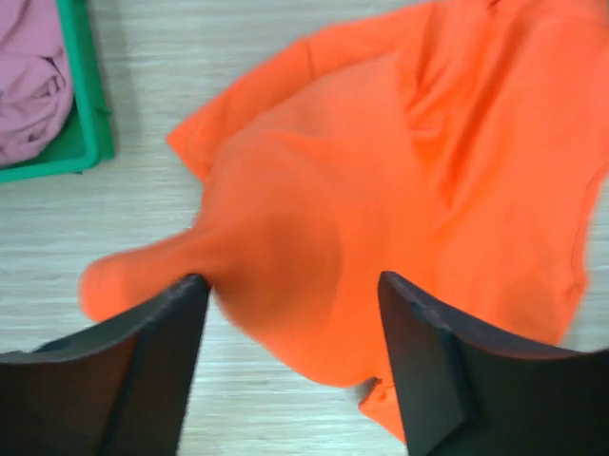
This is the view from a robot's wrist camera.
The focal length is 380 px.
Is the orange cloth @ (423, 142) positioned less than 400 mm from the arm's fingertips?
Yes

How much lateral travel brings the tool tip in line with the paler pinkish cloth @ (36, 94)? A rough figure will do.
It's 11 in left.

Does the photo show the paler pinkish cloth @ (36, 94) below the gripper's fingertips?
No.

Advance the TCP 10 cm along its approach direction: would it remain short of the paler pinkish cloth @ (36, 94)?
Yes

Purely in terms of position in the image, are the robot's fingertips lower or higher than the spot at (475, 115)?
In the image, the robot's fingertips appear lower than the spot at (475, 115).

